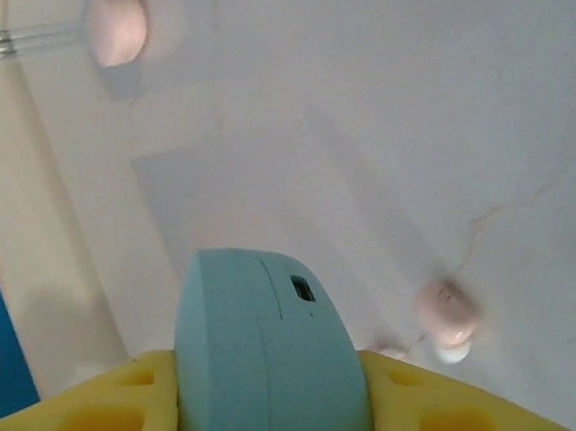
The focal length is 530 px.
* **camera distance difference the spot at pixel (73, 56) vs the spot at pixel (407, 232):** 311 mm
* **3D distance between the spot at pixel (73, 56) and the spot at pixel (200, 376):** 510 mm
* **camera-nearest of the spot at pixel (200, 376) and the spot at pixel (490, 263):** the spot at pixel (200, 376)
